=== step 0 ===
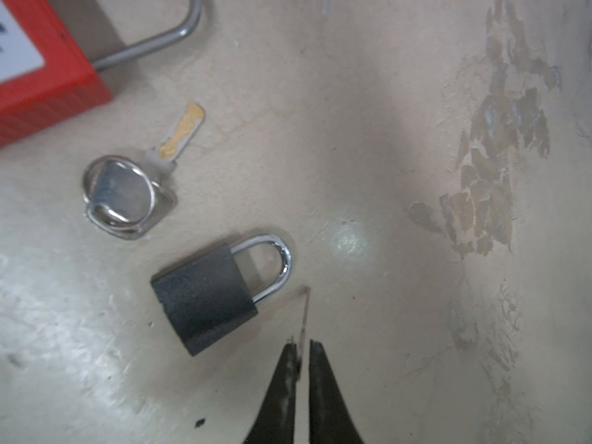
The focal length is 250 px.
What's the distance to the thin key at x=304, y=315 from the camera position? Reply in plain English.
Depth: 12.4 centimetres.
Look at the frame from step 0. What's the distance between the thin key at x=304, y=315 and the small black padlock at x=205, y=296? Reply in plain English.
The distance is about 5.2 centimetres.
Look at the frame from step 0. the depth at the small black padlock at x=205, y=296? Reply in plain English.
About 9.2 centimetres from the camera.
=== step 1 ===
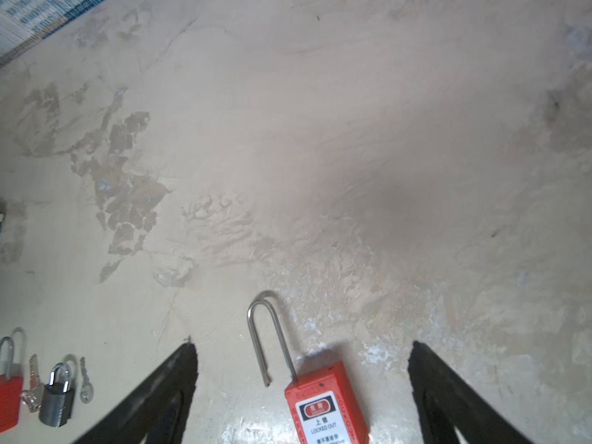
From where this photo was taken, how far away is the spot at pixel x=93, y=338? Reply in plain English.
About 25.9 centimetres from the camera.
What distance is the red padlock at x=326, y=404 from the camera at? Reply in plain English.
It's roughly 15.6 centimetres from the lens.
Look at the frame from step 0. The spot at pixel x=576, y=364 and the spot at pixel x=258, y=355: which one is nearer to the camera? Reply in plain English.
It looks like the spot at pixel x=258, y=355 is nearer.
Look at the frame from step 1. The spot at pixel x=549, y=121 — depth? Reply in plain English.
Somewhere near 14.8 centimetres.
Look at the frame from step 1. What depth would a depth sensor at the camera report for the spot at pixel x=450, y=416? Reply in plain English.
Maybe 6.9 centimetres.
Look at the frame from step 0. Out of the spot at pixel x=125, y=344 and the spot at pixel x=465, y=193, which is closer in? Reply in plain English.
The spot at pixel x=125, y=344 is nearer the lens.
